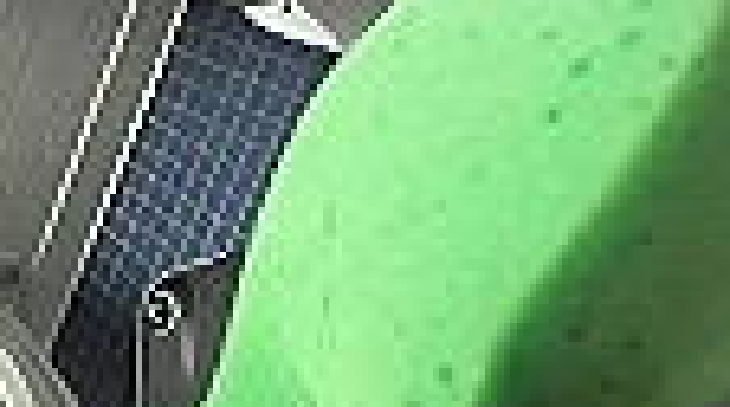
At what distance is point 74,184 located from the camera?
3.708 feet

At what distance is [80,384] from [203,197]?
20.96 inches

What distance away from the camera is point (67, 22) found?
1009 millimetres

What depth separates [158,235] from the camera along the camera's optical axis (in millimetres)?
1128

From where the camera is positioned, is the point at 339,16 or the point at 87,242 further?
the point at 87,242

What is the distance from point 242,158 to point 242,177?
0.122 feet

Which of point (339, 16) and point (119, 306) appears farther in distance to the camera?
point (119, 306)

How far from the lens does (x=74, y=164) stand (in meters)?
1.118

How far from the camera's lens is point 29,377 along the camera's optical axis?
65.5 centimetres

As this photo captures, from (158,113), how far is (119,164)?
0.147m

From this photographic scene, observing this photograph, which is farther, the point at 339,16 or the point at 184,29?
the point at 184,29

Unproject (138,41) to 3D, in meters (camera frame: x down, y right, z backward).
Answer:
(-0.330, -0.462, -1.129)

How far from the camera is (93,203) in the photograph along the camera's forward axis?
3.886 ft

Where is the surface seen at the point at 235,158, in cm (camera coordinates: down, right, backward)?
(-8.6, -24.6, -105.8)

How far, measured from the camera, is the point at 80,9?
3.352 ft

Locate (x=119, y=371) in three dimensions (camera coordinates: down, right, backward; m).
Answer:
(0.356, -0.520, -1.124)

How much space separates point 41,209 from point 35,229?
4.4 centimetres

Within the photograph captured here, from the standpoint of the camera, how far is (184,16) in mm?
1180

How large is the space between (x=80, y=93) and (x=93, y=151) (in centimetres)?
12.6

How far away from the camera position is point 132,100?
1.166 metres

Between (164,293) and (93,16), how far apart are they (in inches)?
25.18
